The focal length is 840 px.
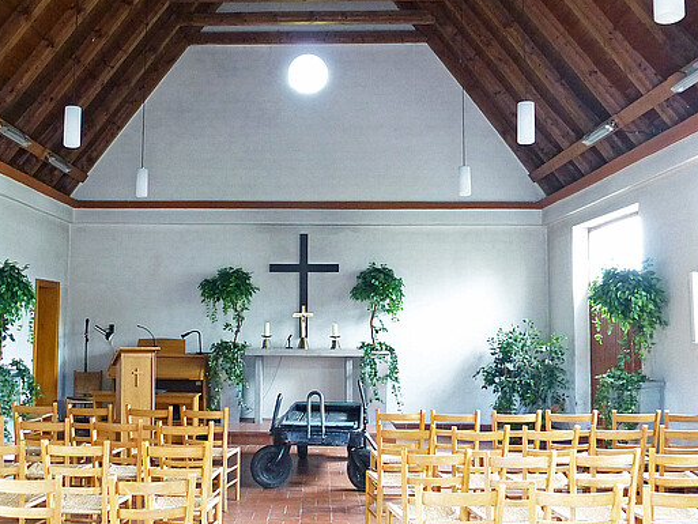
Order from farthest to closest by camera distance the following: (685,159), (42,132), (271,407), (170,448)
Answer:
(271,407)
(42,132)
(685,159)
(170,448)

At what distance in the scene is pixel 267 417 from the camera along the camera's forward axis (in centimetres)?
1342

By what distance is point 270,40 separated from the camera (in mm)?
13620

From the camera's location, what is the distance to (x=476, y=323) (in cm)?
1398

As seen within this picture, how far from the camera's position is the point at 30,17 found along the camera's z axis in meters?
8.72

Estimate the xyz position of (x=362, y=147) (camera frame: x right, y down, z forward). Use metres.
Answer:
(0.22, -1.90, 13.96)

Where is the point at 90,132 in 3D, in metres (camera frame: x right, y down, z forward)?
(-3.91, -1.96, 12.41)

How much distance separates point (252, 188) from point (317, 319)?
2428 millimetres

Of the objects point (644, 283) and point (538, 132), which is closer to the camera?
point (644, 283)

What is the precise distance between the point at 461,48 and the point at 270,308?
510 cm

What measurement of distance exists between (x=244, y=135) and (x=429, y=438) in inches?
341

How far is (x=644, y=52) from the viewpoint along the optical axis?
28.9ft

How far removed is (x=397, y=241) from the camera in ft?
46.0

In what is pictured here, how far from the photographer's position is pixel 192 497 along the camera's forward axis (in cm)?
430

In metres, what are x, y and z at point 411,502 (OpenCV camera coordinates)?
(0.41, 1.60, 5.66)

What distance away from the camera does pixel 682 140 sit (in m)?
9.13

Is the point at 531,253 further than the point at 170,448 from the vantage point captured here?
Yes

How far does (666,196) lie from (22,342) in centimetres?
861

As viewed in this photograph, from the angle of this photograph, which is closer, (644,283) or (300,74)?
(644,283)

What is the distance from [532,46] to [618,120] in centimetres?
151

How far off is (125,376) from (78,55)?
4.21 meters

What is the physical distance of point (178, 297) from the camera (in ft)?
45.3

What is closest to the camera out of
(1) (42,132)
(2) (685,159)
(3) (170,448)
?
(3) (170,448)
